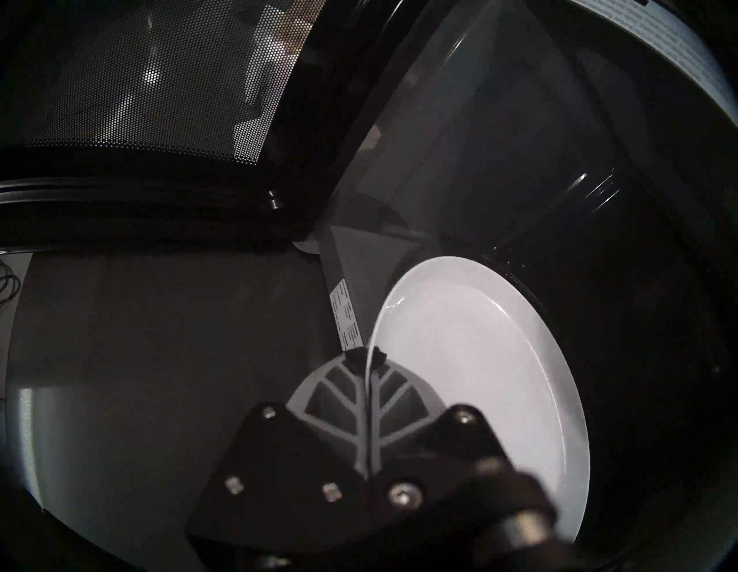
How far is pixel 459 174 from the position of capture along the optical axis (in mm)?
258

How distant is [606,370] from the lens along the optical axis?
322 mm

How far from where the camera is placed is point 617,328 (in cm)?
31.9

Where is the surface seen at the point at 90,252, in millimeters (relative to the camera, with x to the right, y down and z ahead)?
(-202, -20, 172)

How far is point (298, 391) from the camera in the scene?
0.294 feet

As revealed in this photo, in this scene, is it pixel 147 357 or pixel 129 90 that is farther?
pixel 147 357

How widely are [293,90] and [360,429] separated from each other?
0.605 ft

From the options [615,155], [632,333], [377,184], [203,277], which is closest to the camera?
[203,277]

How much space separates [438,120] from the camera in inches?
7.86

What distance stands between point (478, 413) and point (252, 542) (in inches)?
2.46

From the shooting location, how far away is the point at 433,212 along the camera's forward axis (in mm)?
295

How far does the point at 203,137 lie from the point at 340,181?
4.15 inches

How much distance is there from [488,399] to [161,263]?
25.7 cm

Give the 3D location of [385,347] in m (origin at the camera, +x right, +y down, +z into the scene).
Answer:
(0.011, 0.037, 0.154)

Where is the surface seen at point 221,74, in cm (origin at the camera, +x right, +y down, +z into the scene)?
(-8.1, -11.5, 13.8)

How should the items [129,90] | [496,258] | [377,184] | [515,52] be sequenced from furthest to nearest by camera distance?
[496,258] → [377,184] → [515,52] → [129,90]

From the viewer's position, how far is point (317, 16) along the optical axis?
129 millimetres

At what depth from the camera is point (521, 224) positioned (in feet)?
1.226

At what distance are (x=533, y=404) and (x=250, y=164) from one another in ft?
0.890

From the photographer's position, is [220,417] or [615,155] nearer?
[220,417]

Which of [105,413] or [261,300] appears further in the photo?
[261,300]

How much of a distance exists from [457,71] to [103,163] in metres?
0.232

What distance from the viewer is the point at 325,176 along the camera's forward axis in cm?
21.8
